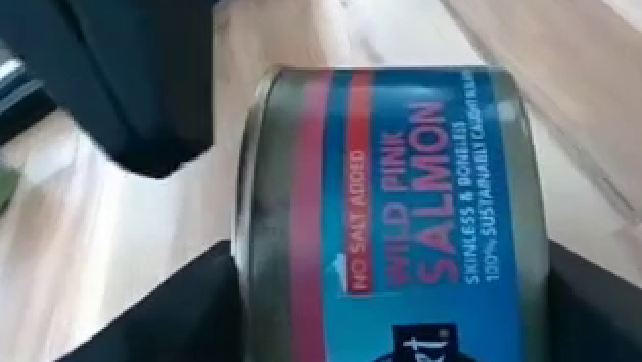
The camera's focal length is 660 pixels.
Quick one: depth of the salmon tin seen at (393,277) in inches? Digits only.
3.6
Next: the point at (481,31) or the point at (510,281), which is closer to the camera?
point at (510,281)
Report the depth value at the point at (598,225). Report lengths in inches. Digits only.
6.6
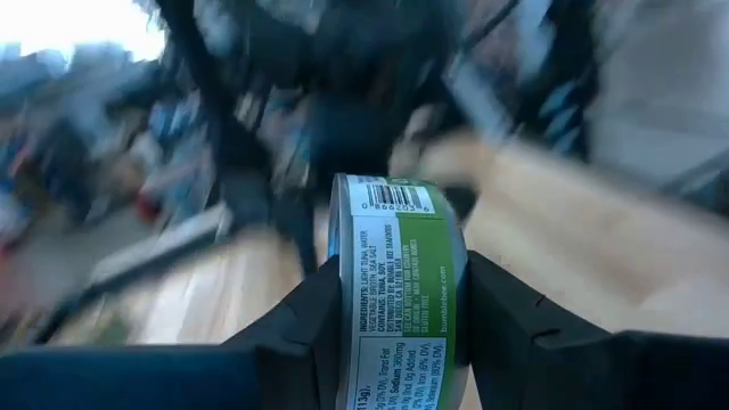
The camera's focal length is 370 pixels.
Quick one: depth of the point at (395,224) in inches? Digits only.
3.6
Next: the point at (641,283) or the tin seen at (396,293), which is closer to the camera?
tin seen at (396,293)
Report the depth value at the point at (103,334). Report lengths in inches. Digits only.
18.0
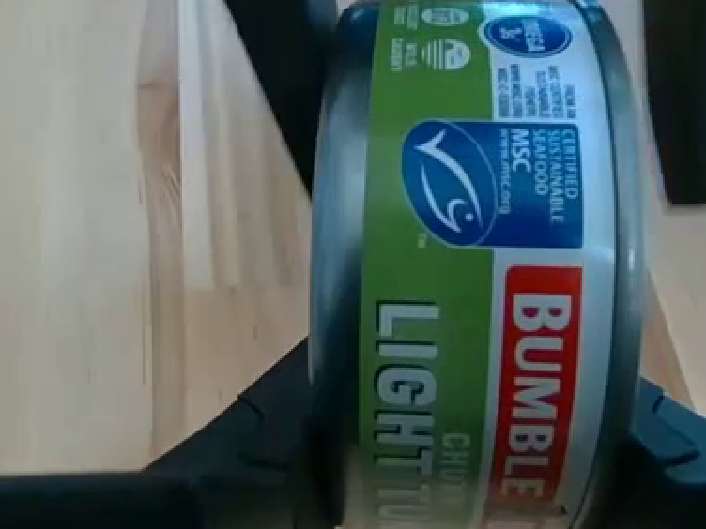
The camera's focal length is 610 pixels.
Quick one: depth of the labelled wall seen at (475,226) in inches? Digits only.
2.4
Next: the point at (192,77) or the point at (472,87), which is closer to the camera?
point at (472,87)
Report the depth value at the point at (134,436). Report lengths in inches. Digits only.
7.3
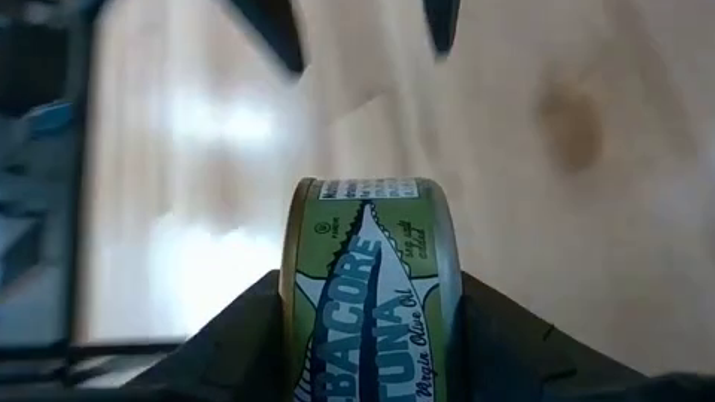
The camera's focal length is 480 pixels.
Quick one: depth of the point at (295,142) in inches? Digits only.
11.0
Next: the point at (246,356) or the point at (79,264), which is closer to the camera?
point at (246,356)
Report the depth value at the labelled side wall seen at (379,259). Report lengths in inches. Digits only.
3.3
